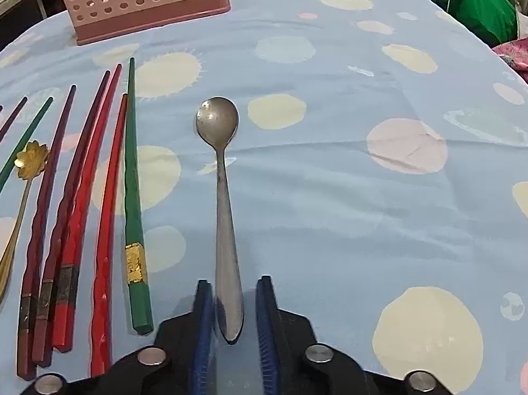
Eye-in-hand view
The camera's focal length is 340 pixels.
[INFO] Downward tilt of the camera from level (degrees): 50
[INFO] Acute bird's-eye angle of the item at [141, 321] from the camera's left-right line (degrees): 77
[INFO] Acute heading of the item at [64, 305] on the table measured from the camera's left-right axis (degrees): 87
